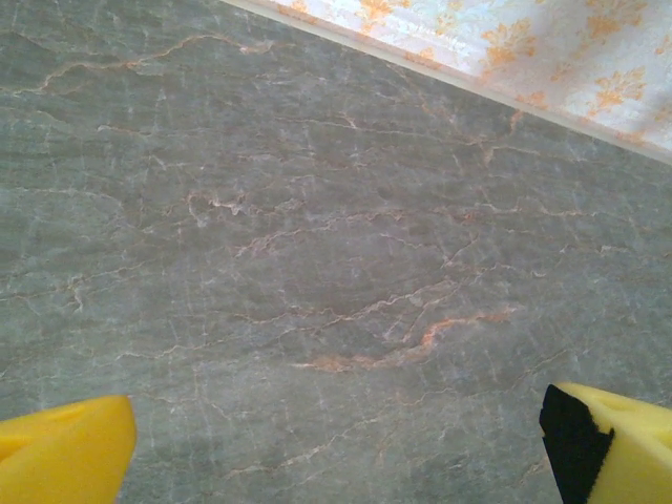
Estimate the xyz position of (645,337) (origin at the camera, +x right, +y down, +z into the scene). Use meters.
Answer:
(0.269, 0.072, 0.350)

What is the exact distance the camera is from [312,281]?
0.282m

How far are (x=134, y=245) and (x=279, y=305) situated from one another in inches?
3.88

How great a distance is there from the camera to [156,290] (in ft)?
0.820

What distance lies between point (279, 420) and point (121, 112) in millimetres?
241

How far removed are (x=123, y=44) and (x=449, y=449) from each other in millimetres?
383

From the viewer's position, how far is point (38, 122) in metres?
0.276

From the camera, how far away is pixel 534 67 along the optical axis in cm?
44.4

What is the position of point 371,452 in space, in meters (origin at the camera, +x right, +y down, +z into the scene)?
(0.024, 0.119, 0.245)

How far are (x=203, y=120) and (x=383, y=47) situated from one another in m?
0.219

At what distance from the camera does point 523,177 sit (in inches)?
15.55

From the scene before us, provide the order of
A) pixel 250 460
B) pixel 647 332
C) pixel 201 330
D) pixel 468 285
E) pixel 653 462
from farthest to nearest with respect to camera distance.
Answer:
pixel 647 332, pixel 468 285, pixel 201 330, pixel 250 460, pixel 653 462

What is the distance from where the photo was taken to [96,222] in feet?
0.845

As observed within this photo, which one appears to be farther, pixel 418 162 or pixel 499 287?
pixel 418 162

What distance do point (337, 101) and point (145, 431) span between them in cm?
29.3

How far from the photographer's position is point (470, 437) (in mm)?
266

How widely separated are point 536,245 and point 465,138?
121 millimetres

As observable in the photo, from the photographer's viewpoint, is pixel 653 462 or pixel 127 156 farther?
pixel 127 156

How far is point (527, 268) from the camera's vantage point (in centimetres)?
34.5

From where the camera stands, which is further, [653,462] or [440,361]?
[440,361]

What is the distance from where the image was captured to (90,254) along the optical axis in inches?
9.77

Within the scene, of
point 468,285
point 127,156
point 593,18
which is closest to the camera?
point 127,156

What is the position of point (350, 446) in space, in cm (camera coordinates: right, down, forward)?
(1.1, 11.4, 24.3)
